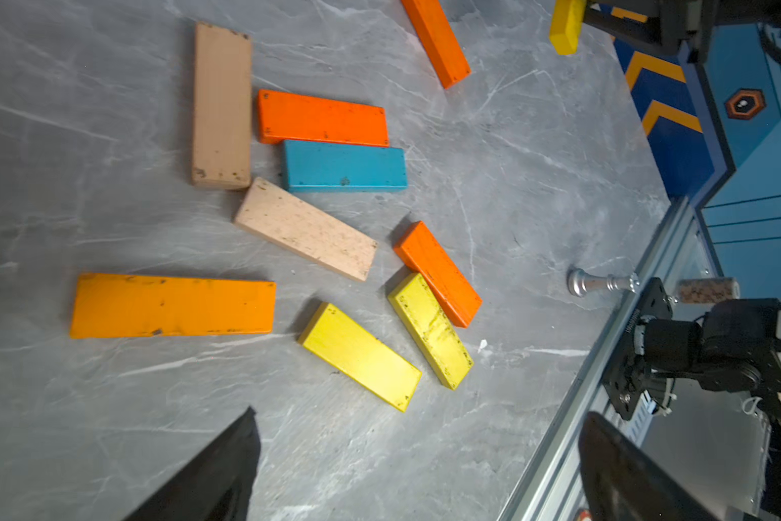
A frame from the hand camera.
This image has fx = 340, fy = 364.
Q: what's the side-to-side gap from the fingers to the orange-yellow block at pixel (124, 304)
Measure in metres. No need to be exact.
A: Around 0.14 meters left.
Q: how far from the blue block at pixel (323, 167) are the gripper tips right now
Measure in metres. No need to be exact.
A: It measures 0.17 meters.
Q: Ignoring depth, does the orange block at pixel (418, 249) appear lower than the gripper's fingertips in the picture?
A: No.
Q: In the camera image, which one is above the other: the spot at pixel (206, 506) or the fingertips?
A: The fingertips appear above the spot at pixel (206, 506) in the camera image.
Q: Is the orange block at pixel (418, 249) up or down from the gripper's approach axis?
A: The gripper should go down.
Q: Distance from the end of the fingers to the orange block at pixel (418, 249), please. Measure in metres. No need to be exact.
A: I'd put it at 0.17 meters.
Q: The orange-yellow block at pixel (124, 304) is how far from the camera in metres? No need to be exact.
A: It's 0.16 meters away.
